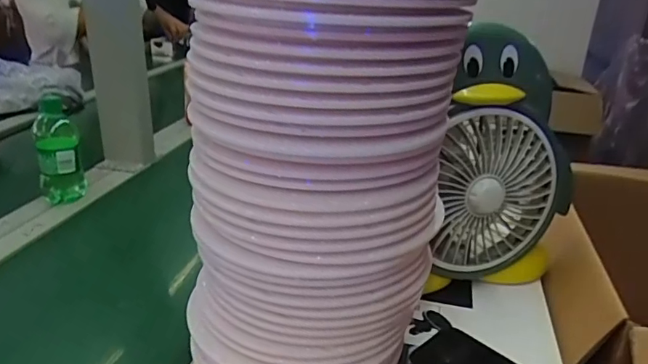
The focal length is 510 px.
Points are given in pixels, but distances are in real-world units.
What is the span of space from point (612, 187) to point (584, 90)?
142.9cm

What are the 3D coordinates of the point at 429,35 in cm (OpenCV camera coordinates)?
(6.2, -8.7, 30.1)

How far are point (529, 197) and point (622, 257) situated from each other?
39.3 cm

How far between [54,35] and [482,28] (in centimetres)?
200.1

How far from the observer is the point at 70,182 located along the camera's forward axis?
756mm

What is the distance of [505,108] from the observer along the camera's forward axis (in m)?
0.524

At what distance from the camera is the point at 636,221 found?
0.805 m

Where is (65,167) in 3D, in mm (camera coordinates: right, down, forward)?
(-378, -21, 747)

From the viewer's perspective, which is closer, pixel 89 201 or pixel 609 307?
pixel 609 307

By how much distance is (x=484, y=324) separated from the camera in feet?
1.724

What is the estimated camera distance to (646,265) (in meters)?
0.842

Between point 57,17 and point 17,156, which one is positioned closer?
point 17,156

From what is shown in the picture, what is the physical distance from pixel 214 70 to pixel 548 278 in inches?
18.10

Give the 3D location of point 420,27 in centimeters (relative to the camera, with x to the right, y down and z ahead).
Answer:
(5.6, -8.9, 29.4)

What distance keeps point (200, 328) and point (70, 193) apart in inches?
18.18

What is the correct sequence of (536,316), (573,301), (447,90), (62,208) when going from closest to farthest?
(447,90), (536,316), (573,301), (62,208)

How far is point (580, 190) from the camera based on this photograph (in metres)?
0.779

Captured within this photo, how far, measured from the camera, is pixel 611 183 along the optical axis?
30.53 inches

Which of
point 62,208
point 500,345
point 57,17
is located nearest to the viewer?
point 500,345

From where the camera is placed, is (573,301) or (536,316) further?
(573,301)

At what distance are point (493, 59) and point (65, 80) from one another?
1160mm

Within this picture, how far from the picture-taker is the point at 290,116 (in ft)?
1.307

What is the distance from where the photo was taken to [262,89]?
41.5 centimetres
